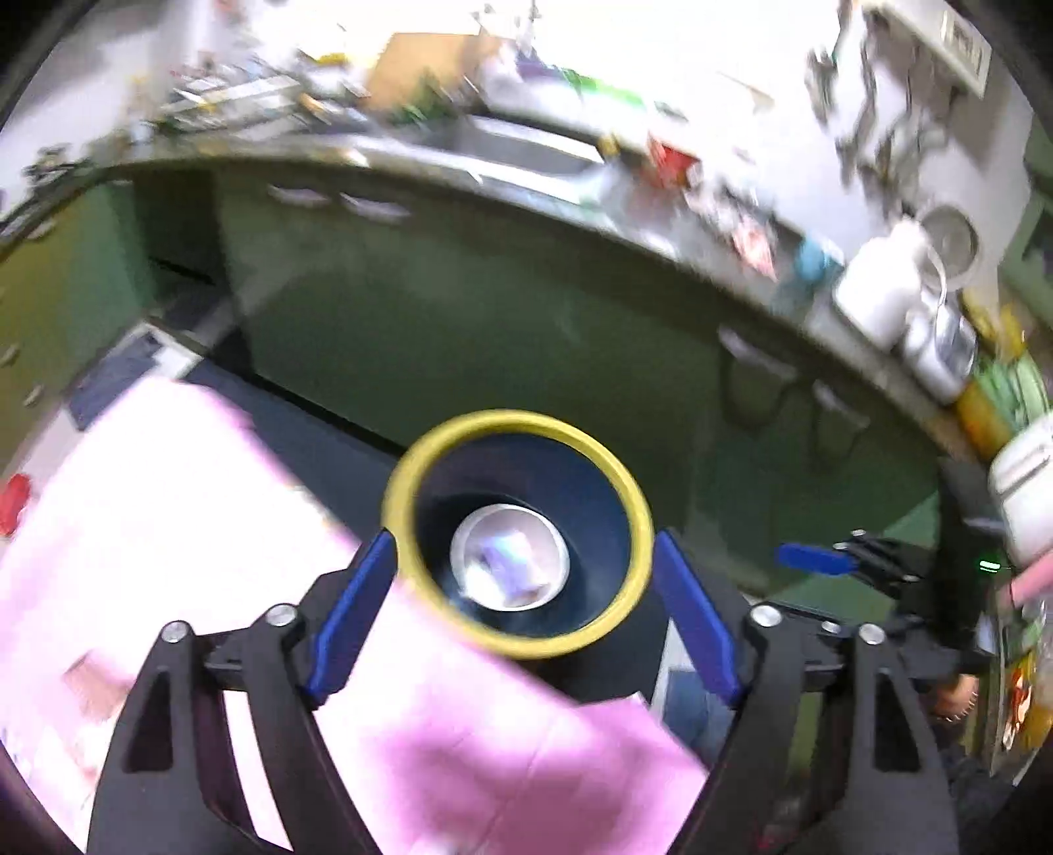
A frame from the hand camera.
**So if the yellow-rimmed bin @ (611, 474) were to go to where the purple box @ (507, 567) is, what's that move in the camera's left/right, up/down and forward/back? Use cm. Positive means left and up and forward. Answer in JSON.**
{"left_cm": 10.7, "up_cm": -11.1, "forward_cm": 4.3}

**Based on the photo, is the purple box @ (507, 567) narrow enough to grip with fingers that open to 8 centimetres? Answer in JSON.**
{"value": true}

